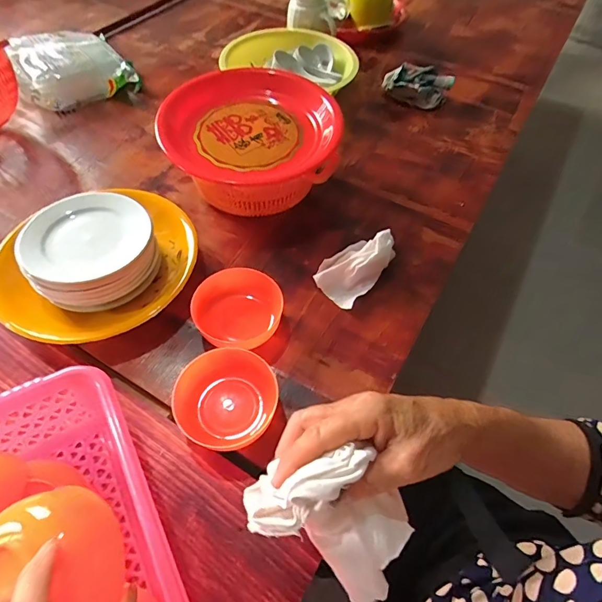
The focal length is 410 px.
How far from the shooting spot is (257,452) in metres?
0.425

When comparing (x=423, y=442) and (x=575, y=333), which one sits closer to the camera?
(x=423, y=442)

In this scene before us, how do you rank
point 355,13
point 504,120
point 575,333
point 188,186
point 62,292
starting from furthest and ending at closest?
point 575,333 → point 355,13 → point 504,120 → point 188,186 → point 62,292

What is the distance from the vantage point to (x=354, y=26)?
0.907 meters

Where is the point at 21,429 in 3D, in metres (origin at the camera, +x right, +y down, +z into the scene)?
(-0.265, 0.122, 0.388)

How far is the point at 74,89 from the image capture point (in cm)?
74.6

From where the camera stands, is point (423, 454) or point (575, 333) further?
point (575, 333)

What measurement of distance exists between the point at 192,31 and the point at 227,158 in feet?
2.084

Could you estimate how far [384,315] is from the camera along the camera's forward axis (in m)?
0.514

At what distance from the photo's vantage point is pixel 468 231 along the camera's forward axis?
0.608 m

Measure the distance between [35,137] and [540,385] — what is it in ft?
6.681

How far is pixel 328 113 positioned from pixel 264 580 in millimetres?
576

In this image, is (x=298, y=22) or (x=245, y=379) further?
(x=298, y=22)

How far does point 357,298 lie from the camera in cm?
51.9

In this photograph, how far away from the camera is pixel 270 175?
0.558m

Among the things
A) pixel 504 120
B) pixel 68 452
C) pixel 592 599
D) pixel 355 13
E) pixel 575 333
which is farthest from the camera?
pixel 575 333

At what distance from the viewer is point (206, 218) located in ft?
1.974

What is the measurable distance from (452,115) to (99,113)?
0.664 m

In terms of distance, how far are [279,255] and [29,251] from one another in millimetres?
297

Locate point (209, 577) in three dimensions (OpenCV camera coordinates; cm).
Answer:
(-8.2, 24.6, 36.5)

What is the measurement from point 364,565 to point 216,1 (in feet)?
3.940

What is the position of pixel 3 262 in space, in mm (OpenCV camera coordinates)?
(-354, -46, 487)

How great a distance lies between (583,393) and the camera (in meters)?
1.783
